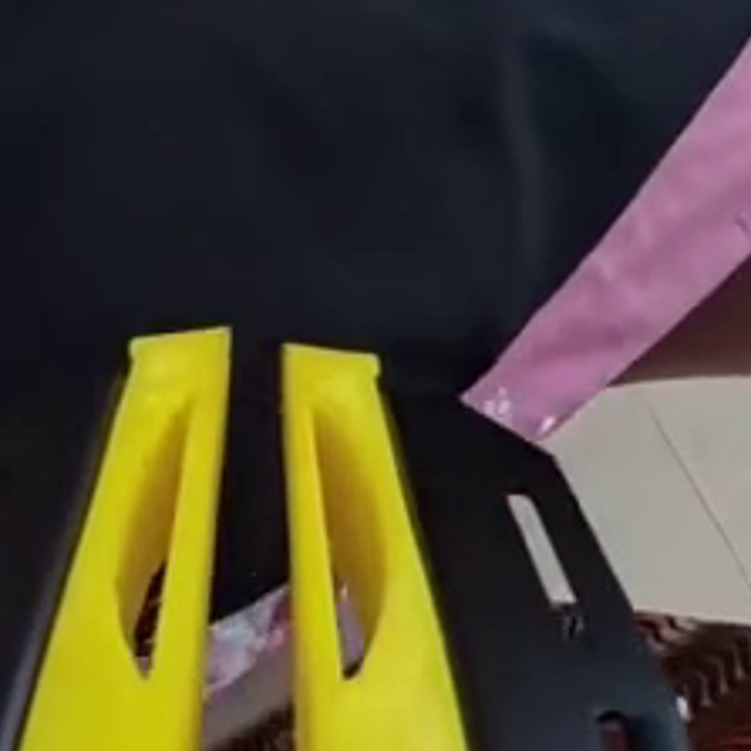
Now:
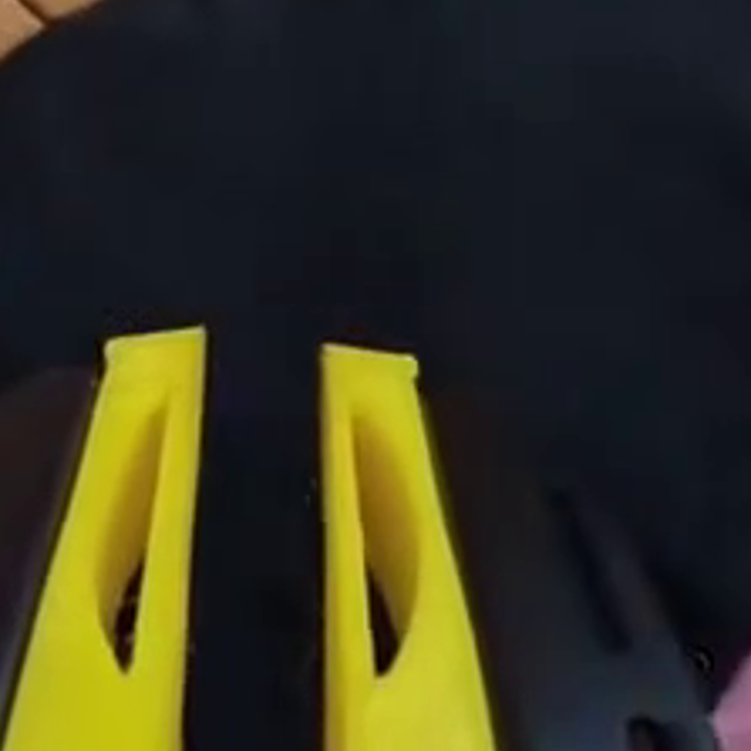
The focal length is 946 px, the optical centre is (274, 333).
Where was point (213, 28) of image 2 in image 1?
out of view
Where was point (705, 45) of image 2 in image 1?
out of view
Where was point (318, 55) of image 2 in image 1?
out of view
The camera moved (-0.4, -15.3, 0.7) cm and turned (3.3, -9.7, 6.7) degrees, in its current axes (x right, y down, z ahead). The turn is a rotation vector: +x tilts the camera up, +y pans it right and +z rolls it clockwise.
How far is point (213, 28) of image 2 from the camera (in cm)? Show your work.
Same point in image 1: out of view, so can't triangulate
Depth by eye ≈ 30.6 cm
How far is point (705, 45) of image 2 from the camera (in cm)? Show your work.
Same point in image 1: out of view, so can't triangulate
Depth by eye ≈ 29.4 cm
